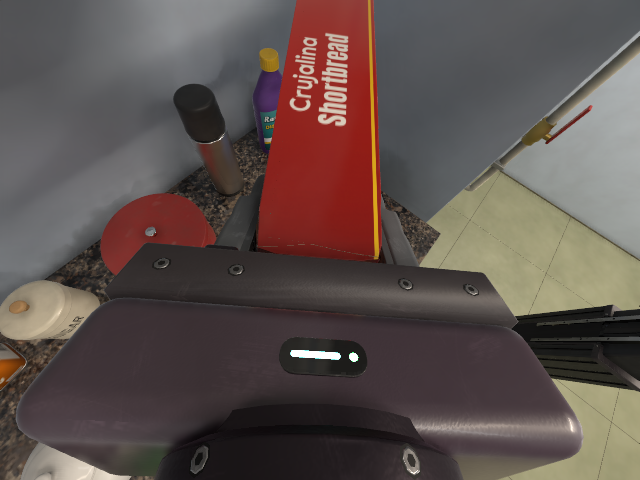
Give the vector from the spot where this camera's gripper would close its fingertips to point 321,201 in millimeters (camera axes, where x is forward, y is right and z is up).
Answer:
(-57, 2, -14)

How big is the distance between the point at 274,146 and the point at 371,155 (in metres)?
0.046

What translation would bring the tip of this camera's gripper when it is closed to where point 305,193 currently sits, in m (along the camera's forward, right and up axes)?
(-0.056, -0.005, -0.010)

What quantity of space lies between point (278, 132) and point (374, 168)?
4.8 centimetres

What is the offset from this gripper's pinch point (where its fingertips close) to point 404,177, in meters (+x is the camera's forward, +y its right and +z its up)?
(0.713, 0.301, 0.191)

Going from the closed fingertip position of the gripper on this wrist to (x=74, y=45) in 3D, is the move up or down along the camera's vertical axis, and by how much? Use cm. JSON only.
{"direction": "up", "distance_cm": 24.5}

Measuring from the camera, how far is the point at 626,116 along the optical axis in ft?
4.444

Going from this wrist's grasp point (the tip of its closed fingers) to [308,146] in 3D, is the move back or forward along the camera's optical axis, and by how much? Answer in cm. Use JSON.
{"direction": "back", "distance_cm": 4.6}

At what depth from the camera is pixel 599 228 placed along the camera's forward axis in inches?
71.73

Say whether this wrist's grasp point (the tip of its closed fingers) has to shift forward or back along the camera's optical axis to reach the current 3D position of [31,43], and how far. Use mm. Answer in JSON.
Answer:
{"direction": "forward", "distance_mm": 157}

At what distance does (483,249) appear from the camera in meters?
1.710

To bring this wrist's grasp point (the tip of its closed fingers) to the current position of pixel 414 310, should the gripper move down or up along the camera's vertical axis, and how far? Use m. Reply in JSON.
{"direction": "down", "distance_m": 0.049}

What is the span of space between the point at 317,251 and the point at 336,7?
6.71 inches

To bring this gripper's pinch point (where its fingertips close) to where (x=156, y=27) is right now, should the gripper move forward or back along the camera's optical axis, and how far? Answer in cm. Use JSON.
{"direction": "forward", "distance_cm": 24.8}

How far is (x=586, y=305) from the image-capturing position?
1625mm

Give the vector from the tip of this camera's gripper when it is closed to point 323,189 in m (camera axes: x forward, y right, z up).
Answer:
(-0.054, 0.003, -0.008)

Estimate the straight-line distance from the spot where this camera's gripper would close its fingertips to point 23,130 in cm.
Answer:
49.9

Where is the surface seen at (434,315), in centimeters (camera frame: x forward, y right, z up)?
(6.7, 3.1, -2.0)

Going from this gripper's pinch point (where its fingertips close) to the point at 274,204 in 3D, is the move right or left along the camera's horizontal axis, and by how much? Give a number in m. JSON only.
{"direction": "left", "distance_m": 0.018}

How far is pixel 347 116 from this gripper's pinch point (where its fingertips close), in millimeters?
51
